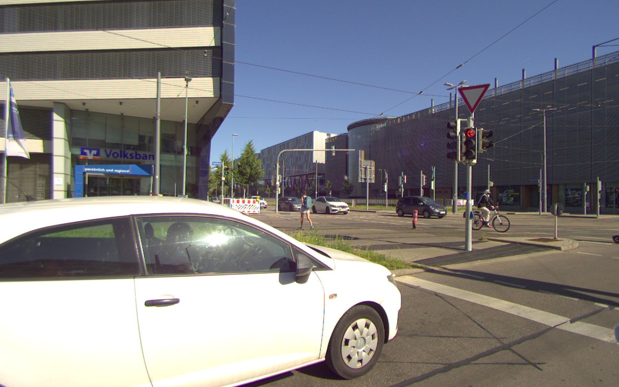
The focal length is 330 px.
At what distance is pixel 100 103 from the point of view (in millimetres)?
27485

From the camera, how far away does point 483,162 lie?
6860cm

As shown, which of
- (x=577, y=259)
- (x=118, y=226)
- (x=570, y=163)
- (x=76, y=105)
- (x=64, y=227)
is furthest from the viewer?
(x=570, y=163)

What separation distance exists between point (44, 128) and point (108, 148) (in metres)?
4.94

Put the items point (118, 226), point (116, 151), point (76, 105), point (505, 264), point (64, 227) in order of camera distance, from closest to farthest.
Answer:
point (64, 227)
point (118, 226)
point (505, 264)
point (76, 105)
point (116, 151)

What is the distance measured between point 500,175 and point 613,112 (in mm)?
19184

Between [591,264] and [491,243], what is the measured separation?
2.57 meters

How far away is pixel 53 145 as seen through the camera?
26.7 metres

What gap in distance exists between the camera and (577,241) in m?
10.8

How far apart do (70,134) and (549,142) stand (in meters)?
69.0

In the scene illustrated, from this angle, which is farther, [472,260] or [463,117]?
[463,117]

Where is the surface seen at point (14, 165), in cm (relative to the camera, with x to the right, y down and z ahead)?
(-2577, -236, 2893)

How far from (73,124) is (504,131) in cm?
7731

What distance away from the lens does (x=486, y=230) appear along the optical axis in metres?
13.6

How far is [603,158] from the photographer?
51.3 metres

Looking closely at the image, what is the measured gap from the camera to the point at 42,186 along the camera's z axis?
29.0 metres

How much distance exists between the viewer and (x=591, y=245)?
986 centimetres

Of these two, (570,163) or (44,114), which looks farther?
(570,163)

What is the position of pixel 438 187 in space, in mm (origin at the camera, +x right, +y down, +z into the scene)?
(30430, -1381, 79021)

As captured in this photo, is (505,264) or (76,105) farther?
(76,105)

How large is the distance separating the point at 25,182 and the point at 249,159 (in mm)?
20011

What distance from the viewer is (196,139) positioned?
110 feet

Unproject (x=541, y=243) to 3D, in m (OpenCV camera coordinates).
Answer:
(6.84, 1.41, 9.87)
